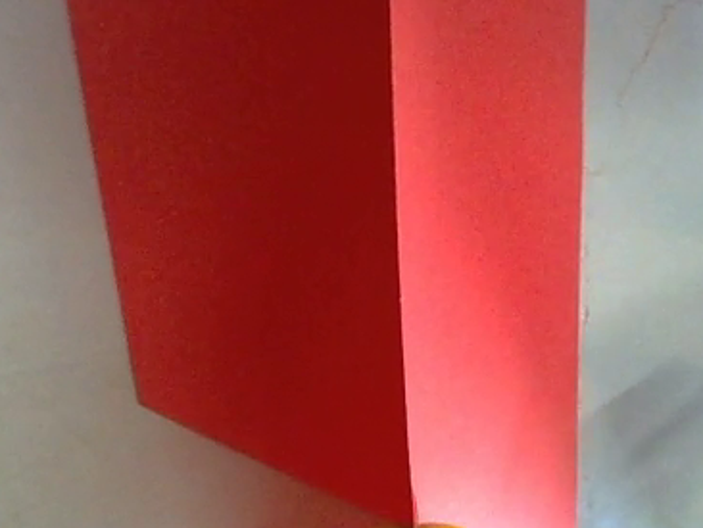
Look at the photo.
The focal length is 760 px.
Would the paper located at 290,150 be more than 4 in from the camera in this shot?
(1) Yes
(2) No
(2)

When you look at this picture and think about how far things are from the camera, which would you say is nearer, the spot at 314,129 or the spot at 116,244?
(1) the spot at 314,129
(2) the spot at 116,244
(1)

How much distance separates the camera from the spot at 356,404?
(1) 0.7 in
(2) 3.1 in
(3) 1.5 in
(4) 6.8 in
(2)

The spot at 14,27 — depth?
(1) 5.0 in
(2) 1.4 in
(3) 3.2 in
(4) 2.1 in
(3)

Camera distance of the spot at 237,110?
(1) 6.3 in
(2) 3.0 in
(2)

